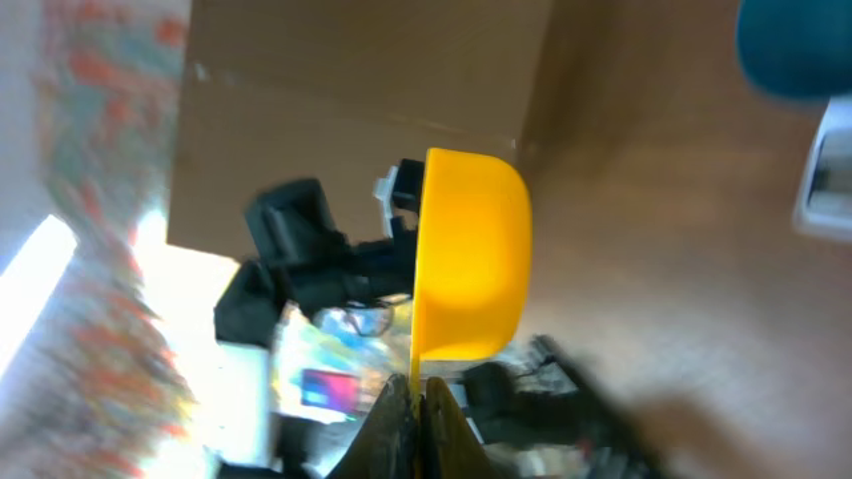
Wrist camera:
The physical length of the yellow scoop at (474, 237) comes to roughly 2.0 in.
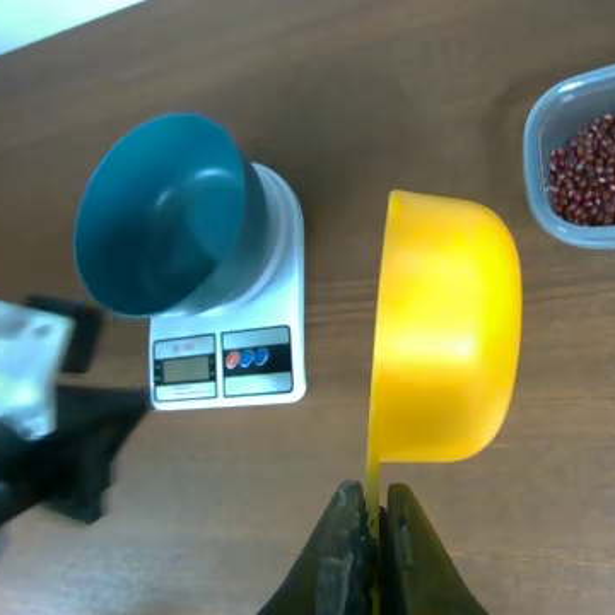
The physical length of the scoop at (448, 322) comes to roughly 2.1 in.
